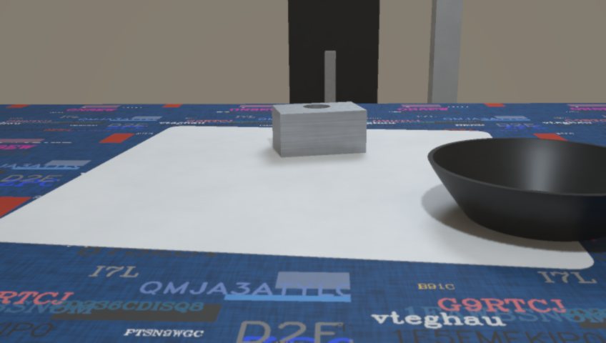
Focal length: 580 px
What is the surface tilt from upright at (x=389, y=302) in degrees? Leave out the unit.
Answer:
90
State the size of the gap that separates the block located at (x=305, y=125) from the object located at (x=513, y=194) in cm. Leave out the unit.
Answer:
11.5
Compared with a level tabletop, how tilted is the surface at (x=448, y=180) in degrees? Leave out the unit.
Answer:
57
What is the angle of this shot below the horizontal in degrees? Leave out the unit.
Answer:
15
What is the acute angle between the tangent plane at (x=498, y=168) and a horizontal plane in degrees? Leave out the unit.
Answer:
54
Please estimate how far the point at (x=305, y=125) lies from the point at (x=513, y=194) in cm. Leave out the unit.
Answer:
22.4
